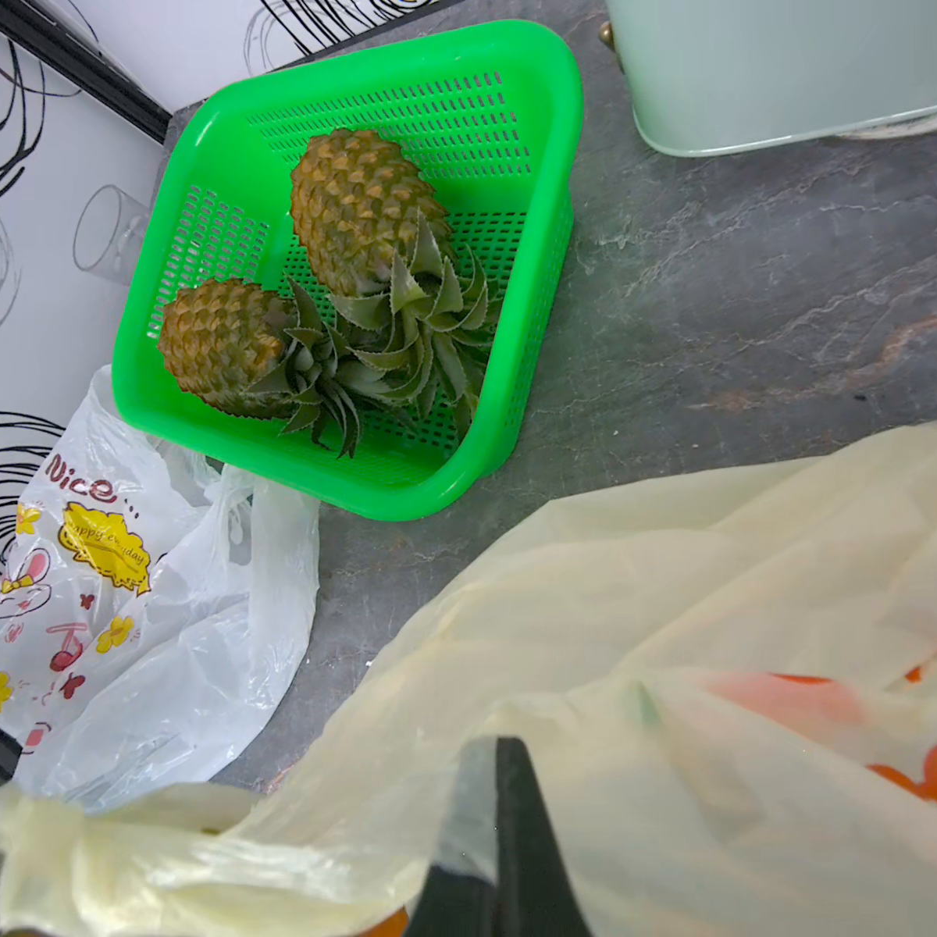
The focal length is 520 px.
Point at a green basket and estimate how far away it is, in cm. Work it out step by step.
Position in the image: (470, 95)
Edges: (291, 486), (408, 41)
Span in the image = sqrt((408 - 291)**2 + (486 - 41)**2) = 460 px
True span ~ 26.6 cm
Distance from the camera = focal length * true span / span in the image = 520 * 26.6 / 460 = 30.1 cm
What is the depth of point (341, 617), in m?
0.398
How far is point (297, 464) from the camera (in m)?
0.305
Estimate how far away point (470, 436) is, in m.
0.257
